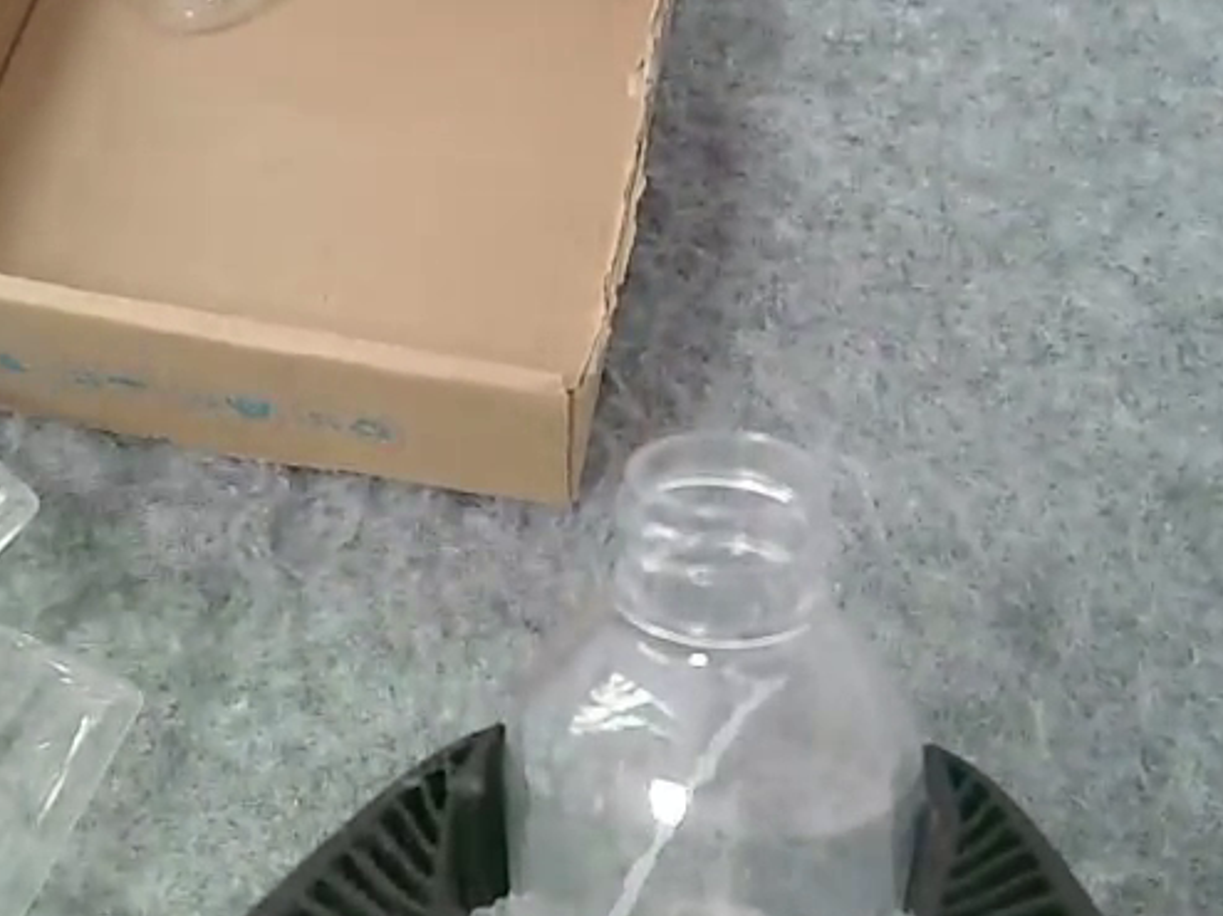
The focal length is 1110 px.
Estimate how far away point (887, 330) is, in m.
0.262
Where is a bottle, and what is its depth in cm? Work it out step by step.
Location: (711, 808)
Edges: (508, 809), (914, 809)
Span in the image = 914 − 508 = 406 px
True span ≈ 4.6 cm
Distance = focal length × true span / span in the image = 1110 × 4.6 / 406 = 12.6 cm
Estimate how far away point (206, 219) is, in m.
0.261
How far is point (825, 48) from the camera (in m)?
0.288
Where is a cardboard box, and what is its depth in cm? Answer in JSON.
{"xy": [320, 233], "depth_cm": 26.1}
